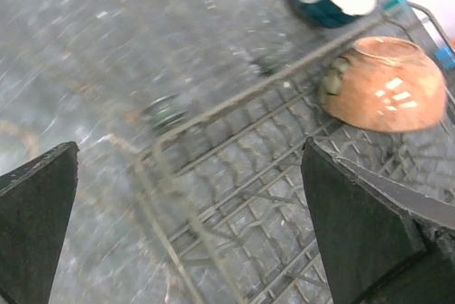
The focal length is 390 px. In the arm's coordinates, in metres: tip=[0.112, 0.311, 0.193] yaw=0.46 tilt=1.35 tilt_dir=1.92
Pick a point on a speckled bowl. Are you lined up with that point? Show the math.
Speckled bowl: pixel (381, 87)
Where the gripper would land, going straight down: (83, 218)
Error right in the picture ≈ 0.247 m
Error up in the picture ≈ 0.127 m
Picture right, in the arm's axes = (cos(yaw), sin(yaw)) = (cos(0.46), sin(0.46)) = (0.896, 0.444)
Picture up, in the arm's axes = (-sin(yaw), cos(yaw)) = (-0.444, 0.896)
Move = error right · picture right + error up · picture up = 0.247 · (0.896, 0.444) + 0.127 · (-0.444, 0.896) = (0.165, 0.223) m
Target = tip + move = (0.112, 0.311) + (0.165, 0.223) = (0.277, 0.534) m
Distance to move = √(0.165² + 0.223²) = 0.277 m
Lined up (within 0.02 m)? 0.277 ≥ 0.02, so no
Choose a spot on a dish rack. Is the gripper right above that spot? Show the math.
Dish rack: pixel (237, 114)
Where the gripper would land, going straight down: (83, 218)
Error right in the picture ≈ 0.144 m
Error up in the picture ≈ 0.117 m
Picture right, in the arm's axes = (cos(yaw), sin(yaw)) = (cos(0.46), sin(0.46)) = (0.896, 0.444)
Picture up, in the arm's axes = (-sin(yaw), cos(yaw)) = (-0.444, 0.896)
Move = error right · picture right + error up · picture up = 0.144 · (0.896, 0.444) + 0.117 · (-0.444, 0.896) = (0.077, 0.169) m
Target = tip + move = (0.112, 0.311) + (0.077, 0.169) = (0.189, 0.480) m
Distance to move = √(0.077² + 0.169²) = 0.186 m
Lined up (within 0.02 m)? 0.186 ≥ 0.02, so no
